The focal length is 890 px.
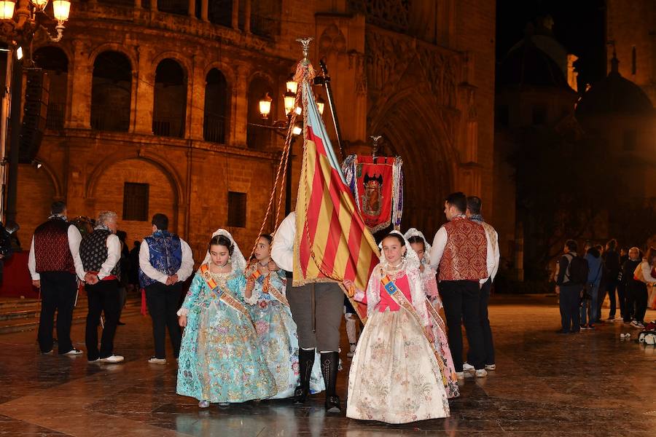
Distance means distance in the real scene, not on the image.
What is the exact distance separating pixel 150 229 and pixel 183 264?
17917 mm

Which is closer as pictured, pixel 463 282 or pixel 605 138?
pixel 463 282

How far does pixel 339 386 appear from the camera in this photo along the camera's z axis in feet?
30.8

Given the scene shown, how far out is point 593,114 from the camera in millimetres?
56750

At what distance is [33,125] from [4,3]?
267 inches

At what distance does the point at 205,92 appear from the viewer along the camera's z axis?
102 feet

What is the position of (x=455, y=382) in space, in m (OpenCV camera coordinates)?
(1.23, 1.58, 8.62)

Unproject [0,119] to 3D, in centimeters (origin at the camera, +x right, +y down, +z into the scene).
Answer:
(-699, -211, 1906)

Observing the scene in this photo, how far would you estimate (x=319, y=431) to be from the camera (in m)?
6.91

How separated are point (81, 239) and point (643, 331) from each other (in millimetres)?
9156

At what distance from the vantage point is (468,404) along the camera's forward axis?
823cm

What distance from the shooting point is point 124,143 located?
90.9ft

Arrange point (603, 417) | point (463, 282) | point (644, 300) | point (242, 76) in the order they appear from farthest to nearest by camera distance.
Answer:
point (242, 76) → point (644, 300) → point (463, 282) → point (603, 417)

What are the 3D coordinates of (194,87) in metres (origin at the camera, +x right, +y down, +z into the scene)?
(-4.28, -4.23, 28.73)

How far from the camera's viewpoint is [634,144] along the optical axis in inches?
2189

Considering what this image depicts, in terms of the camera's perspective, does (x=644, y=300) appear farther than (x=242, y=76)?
No

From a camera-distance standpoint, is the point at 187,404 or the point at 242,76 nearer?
the point at 187,404

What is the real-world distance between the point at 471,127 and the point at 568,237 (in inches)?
484

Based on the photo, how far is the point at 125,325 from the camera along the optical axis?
16.7m

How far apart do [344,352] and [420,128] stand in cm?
2467

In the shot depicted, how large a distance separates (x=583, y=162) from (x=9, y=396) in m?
44.0

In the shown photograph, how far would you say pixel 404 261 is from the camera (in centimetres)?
773

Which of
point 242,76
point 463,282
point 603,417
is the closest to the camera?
point 603,417
